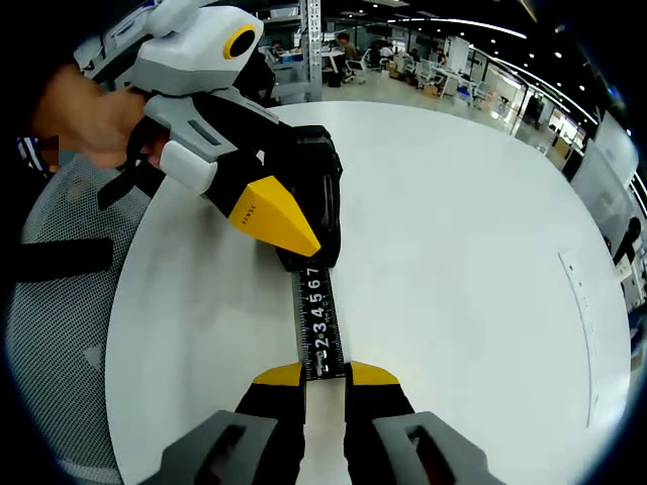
* **point (391, 150) camera range:** 10 inches
* **camera depth of the blade @ (318, 313):** 5 inches
* **proximity winner the tape measure case @ (316, 192) vs point (150, 236):** the tape measure case @ (316, 192)
* **farther from viewpoint point (459, 290) vs point (304, 135):** point (459, 290)
* **point (328, 75) farther than point (173, 337) by:** 104 inches
* **point (420, 99) depth:** 101 inches
